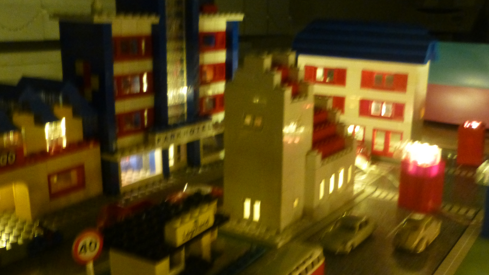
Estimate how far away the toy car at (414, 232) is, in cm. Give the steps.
Edge pixels: (396, 233), (439, 232)
True size ≈ 3.0 cm
Size in the image = √((439 - 396)² + (233 - 232)²) = 43 px
Focal length ≈ 540 px
Distance = focal length · true size / size in the image = 540 · 3.0 / 43 = 37.7 cm
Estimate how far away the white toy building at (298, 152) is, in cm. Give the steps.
Edge pixels: (280, 52), (280, 231)
True size ≈ 13.8 cm
Size in the image = 231 - 52 = 179 px
Distance = focal length · true size / size in the image = 540 · 13.8 / 179 = 41.6 cm
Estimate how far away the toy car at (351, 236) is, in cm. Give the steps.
Edge pixels: (326, 250), (367, 216)
True size ≈ 3.7 cm
Size in the image = √((367 - 326)² + (250 - 216)²) = 53 px
Distance = focal length · true size / size in the image = 540 · 3.7 / 53 = 37.7 cm
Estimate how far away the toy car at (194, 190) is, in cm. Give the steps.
Edge pixels: (168, 195), (223, 190)
True size ≈ 4.4 cm
Size in the image = √((223 - 168)² + (195 - 190)²) = 55 px
Distance = focal length · true size / size in the image = 540 · 4.4 / 55 = 43.2 cm
